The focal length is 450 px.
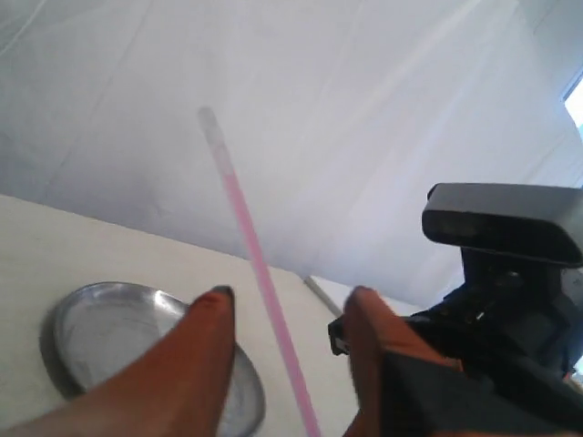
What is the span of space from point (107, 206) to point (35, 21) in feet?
1.14

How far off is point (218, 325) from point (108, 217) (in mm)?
876

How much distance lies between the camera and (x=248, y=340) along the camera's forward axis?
2.221ft

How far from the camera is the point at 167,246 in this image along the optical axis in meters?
0.81

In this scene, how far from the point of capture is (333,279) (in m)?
1.32

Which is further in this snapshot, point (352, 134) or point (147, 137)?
point (352, 134)

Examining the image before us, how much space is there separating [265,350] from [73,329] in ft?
1.01

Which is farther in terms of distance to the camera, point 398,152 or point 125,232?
point 398,152

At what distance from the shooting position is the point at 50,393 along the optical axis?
0.39 m

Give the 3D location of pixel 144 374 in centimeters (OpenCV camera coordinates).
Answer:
(-2.4, 2.9, 7.4)

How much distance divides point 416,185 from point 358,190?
8.74 inches

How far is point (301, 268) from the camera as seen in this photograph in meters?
1.24

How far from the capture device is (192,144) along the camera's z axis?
36.39 inches

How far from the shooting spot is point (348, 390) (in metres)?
0.73

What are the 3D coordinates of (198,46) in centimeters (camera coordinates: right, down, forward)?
(-17.2, -28.3, 84.3)

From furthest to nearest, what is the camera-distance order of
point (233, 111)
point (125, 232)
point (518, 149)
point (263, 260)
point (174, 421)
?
point (518, 149), point (263, 260), point (233, 111), point (125, 232), point (174, 421)

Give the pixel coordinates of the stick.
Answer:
[257, 259]

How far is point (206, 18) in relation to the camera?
0.83 metres
